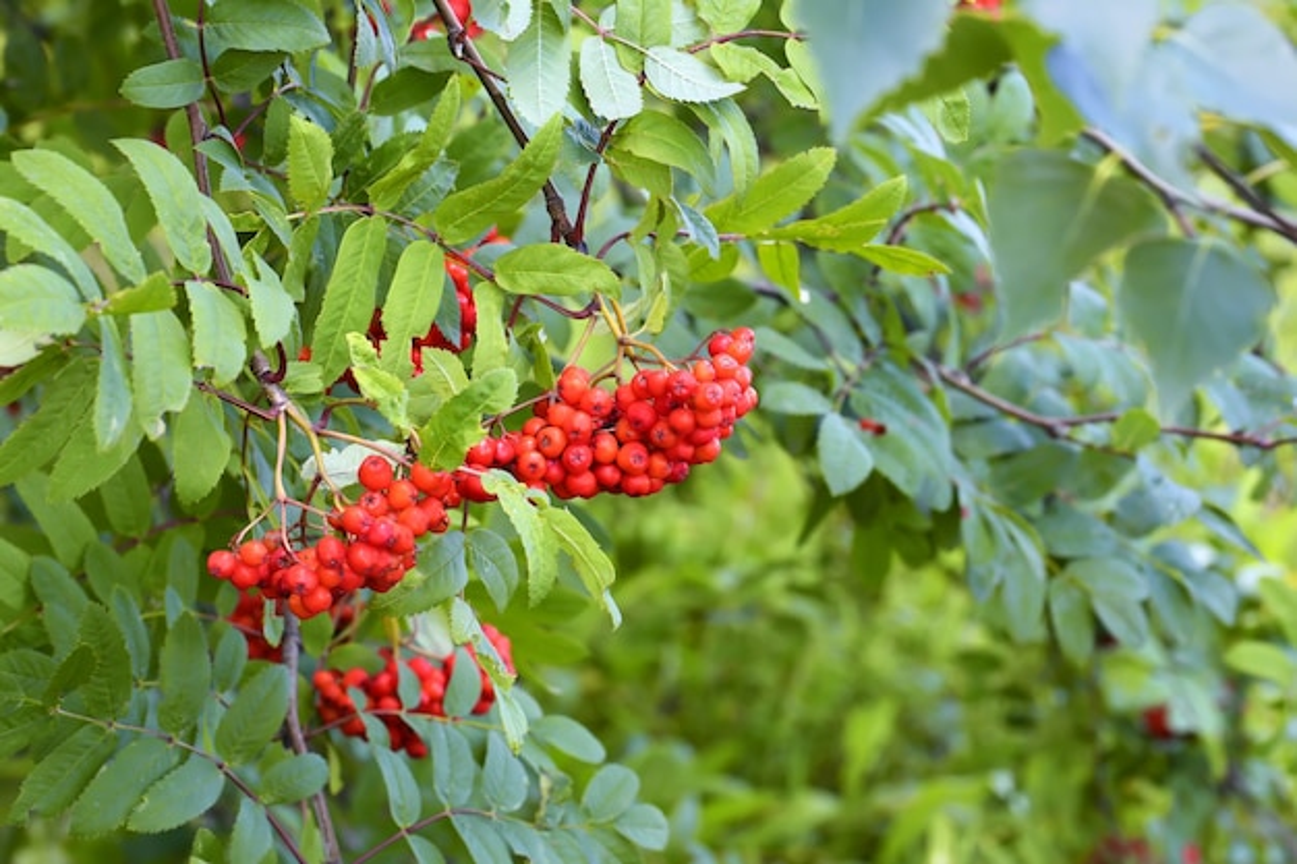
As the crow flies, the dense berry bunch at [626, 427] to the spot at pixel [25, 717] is 226 mm.
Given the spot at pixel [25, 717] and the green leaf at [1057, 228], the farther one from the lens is the spot at pixel [25, 717].
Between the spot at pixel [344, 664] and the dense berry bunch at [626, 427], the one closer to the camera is the dense berry bunch at [626, 427].
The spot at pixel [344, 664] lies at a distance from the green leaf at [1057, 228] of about 400 mm.
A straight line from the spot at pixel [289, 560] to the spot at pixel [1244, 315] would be 286 mm long.
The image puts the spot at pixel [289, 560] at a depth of 623 mm.
